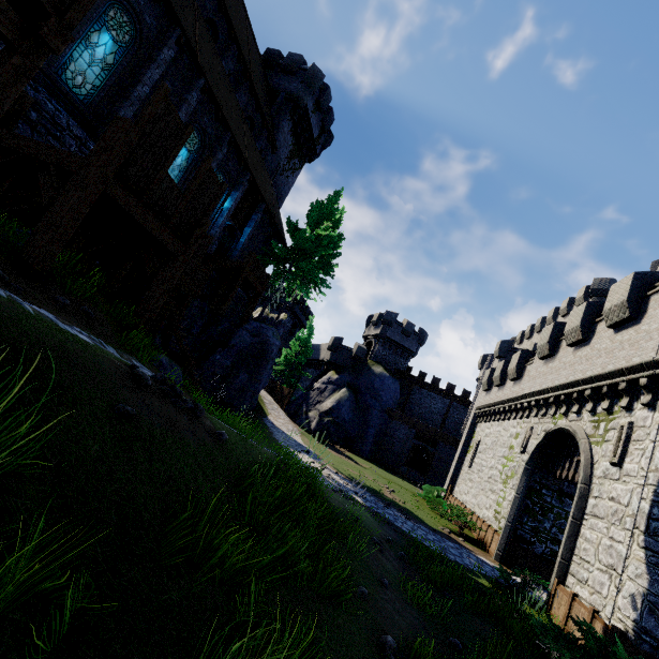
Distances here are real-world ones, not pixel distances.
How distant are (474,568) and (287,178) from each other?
3188 centimetres

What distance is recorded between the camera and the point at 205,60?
16056 millimetres

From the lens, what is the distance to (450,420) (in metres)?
43.5

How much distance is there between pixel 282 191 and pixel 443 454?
31.2 metres

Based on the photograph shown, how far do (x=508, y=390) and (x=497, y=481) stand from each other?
20.0ft

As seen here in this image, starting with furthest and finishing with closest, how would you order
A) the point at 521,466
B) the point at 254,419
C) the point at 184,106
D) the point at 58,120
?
the point at 254,419 > the point at 521,466 > the point at 184,106 > the point at 58,120

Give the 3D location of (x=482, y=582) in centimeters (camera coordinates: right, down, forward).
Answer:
(506, 836, 1125)

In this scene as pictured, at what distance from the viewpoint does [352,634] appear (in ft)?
14.3

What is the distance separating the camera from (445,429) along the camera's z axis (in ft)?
142

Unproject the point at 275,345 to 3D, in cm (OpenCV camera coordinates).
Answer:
(-361, 110, 2297)

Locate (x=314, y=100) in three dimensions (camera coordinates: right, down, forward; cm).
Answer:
(-134, -2019, 3053)

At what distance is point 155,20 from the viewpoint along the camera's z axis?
1330 centimetres

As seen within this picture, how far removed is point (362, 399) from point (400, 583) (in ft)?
101

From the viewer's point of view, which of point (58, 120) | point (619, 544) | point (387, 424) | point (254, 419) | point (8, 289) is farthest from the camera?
point (387, 424)

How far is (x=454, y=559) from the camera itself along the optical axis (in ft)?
40.7

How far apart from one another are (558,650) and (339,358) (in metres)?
36.7

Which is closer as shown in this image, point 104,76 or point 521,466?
point 104,76

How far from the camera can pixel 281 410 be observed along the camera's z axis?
1239 inches

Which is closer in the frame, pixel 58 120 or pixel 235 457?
pixel 235 457

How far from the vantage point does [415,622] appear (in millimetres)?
6219

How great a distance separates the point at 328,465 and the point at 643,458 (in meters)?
14.3

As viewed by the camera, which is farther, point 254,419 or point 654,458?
point 254,419

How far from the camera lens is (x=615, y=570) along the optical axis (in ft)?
30.6
